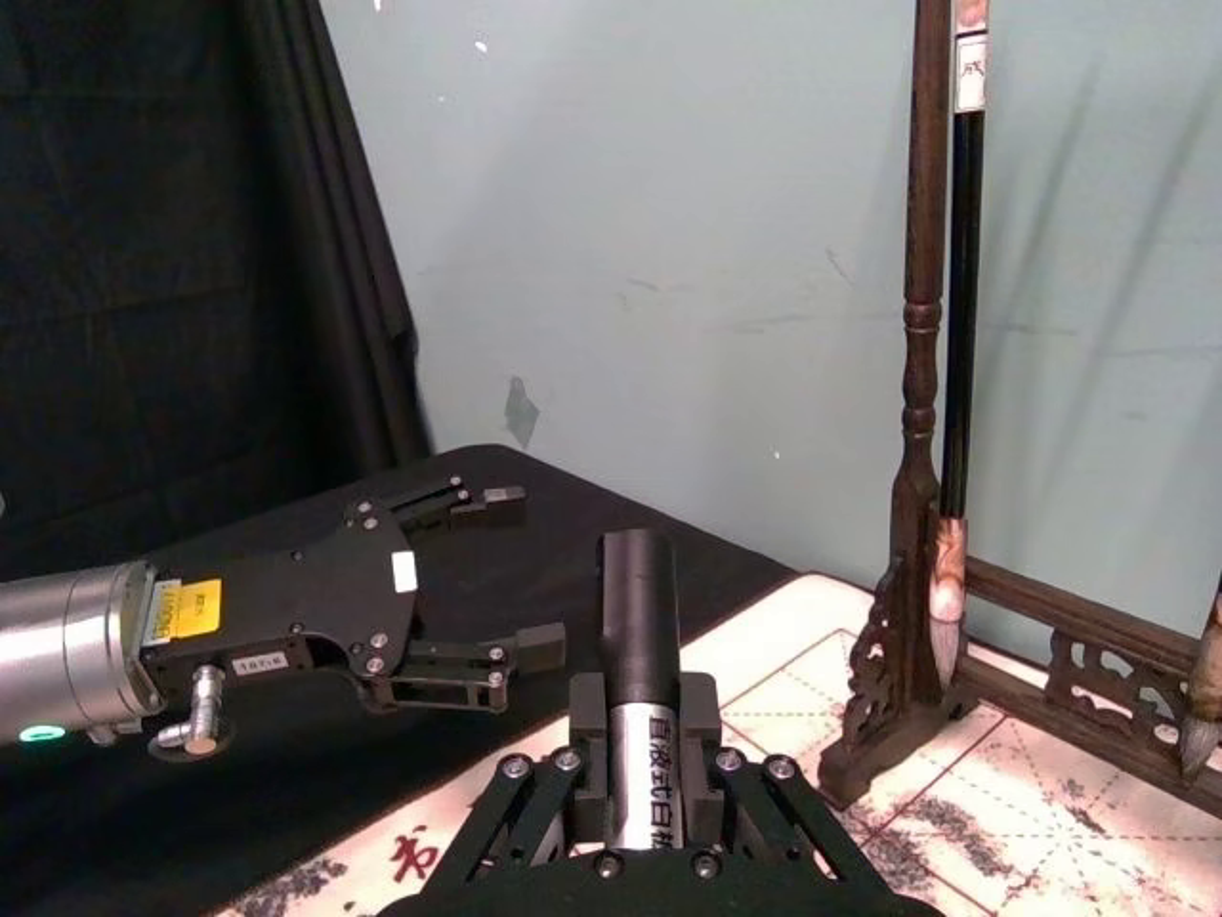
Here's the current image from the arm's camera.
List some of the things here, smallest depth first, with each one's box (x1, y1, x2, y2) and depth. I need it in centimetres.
- calligraphy brush: [1178, 579, 1222, 778], 22.2 cm
- calligraphy brush: [930, 0, 987, 690], 27.3 cm
- white calligraphy mat: [221, 575, 1222, 917], 30.2 cm
- black curtain: [0, 0, 430, 579], 79.5 cm

